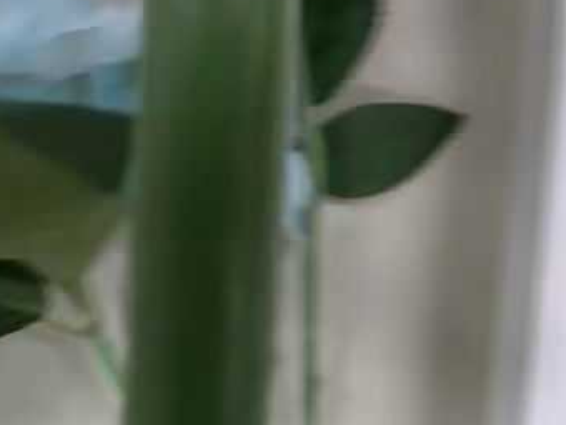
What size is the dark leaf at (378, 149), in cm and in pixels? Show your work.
Real size ~ 4.0 cm
Opposite edges: (327, 154), (441, 144)
Apparent size = sqrt((441 - 327)**2 + (154 - 144)**2) = 114 px
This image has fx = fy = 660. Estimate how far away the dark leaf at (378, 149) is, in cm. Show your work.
Distance from the camera = focal length * real size / apparent size = 660 * 4.0 / 114 = 23.2 cm
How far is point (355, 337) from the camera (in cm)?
24.0
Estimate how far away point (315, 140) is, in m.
0.230
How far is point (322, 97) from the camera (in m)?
0.228
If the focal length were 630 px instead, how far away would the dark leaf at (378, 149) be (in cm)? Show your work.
Distance from the camera = focal length * real size / apparent size = 630 * 4.0 / 114 = 22.1 cm
